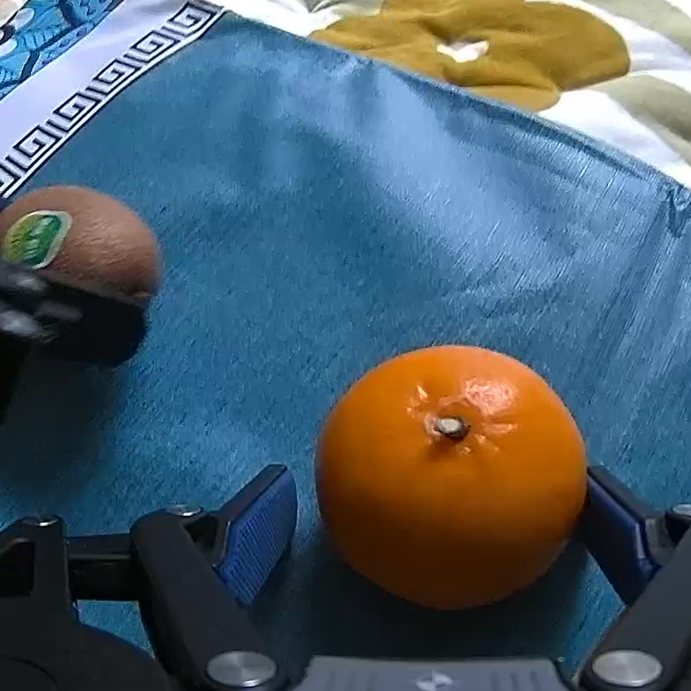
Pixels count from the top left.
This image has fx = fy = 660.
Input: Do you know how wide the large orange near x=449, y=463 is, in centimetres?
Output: ~5.3 cm
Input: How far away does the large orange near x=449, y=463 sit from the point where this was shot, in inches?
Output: ~4.6 in
